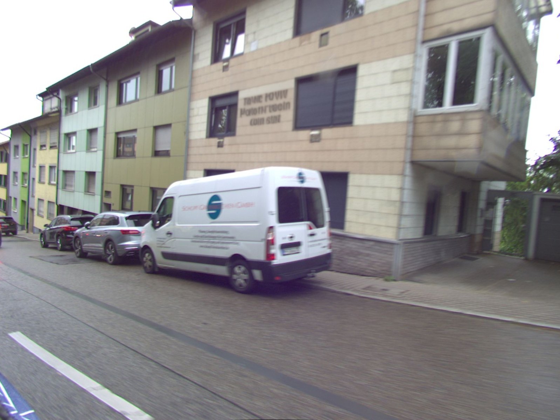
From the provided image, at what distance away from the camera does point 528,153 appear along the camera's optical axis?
11209mm

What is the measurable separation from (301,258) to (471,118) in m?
4.58

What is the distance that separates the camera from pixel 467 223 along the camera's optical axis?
12.2 meters

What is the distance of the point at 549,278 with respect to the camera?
9.20 meters

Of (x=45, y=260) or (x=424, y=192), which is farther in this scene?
(x=45, y=260)

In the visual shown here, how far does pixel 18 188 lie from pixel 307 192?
3866 cm

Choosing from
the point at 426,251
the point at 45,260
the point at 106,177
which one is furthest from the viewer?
the point at 106,177

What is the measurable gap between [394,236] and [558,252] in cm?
762

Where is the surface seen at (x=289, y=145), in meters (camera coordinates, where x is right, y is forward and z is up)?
(0.28, 10.42, 1.86)

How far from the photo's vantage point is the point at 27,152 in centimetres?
3397

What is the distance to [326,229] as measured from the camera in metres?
7.51

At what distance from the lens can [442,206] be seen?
10042 millimetres

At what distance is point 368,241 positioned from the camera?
8.58 m

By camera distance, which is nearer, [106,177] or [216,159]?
[216,159]

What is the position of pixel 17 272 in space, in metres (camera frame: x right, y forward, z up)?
(-7.03, 9.26, -1.64)

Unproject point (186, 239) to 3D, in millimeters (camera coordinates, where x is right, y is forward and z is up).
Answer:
(-2171, 8038, -670)

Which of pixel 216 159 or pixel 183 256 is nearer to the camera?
pixel 183 256

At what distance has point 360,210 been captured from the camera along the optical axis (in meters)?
8.80

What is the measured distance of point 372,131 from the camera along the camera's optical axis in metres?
8.60

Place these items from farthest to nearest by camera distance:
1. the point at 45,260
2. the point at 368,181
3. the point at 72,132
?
the point at 72,132 → the point at 45,260 → the point at 368,181

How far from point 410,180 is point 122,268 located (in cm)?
848

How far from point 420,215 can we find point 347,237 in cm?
190

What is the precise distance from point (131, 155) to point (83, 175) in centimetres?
647
